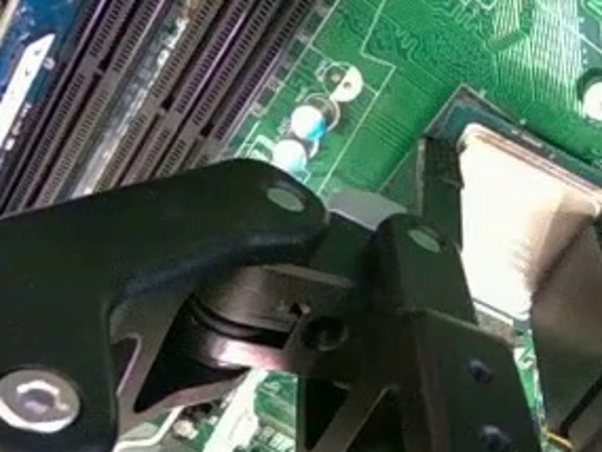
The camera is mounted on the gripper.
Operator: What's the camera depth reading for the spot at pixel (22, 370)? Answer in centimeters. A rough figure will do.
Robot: 7 centimetres
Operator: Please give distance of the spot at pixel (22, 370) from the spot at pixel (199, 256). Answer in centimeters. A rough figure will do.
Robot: 3 centimetres
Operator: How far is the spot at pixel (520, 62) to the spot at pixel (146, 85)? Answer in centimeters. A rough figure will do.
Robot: 7 centimetres
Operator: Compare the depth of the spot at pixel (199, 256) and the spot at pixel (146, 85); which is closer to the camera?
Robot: the spot at pixel (199, 256)
